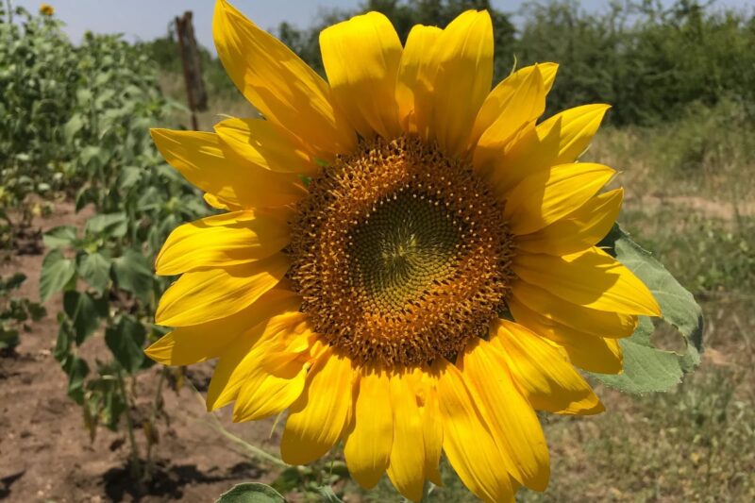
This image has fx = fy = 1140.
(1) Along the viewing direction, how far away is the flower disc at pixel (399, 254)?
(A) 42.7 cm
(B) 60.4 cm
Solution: B
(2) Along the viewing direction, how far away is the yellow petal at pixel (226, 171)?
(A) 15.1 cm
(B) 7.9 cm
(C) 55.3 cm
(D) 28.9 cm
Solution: C
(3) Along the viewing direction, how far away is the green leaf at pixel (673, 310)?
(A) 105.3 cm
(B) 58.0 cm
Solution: B
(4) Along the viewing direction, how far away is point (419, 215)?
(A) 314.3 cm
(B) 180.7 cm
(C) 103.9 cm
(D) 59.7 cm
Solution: D
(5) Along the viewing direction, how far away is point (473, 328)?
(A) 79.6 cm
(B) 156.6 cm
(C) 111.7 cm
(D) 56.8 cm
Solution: D
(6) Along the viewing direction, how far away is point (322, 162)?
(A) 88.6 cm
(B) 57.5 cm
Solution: B
